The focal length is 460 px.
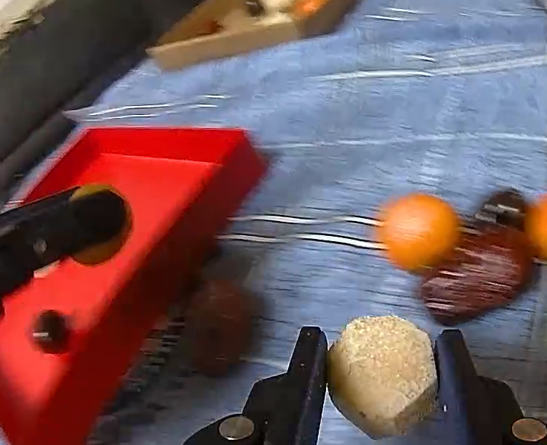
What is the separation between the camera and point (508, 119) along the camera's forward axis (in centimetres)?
24.2

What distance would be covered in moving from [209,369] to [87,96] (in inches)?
46.11

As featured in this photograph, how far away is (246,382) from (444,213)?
11.4 centimetres

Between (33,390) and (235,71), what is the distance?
1.096 feet

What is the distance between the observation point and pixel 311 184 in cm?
27.5

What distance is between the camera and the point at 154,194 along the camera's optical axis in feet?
1.13

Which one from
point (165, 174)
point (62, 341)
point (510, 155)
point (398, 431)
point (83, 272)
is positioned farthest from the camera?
point (165, 174)

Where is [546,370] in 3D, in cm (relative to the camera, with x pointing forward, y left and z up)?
(14.2, -9.9, -5.7)

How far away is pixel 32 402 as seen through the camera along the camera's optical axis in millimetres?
249

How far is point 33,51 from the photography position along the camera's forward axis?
1119mm

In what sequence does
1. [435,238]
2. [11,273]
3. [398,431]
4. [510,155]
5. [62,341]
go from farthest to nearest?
[62,341], [510,155], [435,238], [11,273], [398,431]

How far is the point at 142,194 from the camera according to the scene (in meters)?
0.35

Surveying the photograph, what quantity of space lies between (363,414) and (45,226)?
12.3cm

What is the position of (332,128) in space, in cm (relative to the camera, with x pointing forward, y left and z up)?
(30.8, -3.9, 6.4)

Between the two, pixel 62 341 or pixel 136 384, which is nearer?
pixel 136 384

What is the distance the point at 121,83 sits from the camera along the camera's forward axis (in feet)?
1.80

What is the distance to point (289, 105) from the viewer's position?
352 millimetres

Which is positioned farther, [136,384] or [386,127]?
[386,127]

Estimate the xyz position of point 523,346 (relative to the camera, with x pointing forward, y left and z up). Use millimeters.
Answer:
(153, -95, -49)

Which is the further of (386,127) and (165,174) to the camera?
(165,174)

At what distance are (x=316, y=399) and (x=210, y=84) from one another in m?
0.40

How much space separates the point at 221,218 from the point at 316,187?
0.06 meters

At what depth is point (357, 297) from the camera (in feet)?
0.67
